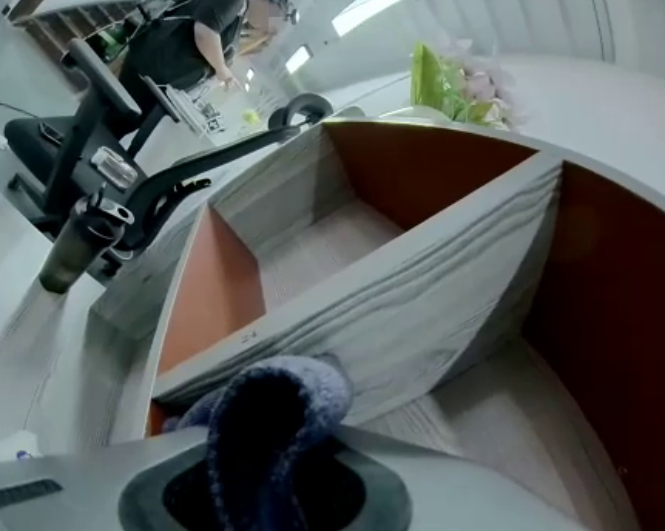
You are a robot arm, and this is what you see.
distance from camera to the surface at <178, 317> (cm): 12.0
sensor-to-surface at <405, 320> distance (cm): 9.2
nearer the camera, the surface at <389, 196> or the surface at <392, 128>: surface at <392, 128>
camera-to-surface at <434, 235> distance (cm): 7.6
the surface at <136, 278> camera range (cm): 32.0
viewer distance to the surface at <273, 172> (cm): 33.0
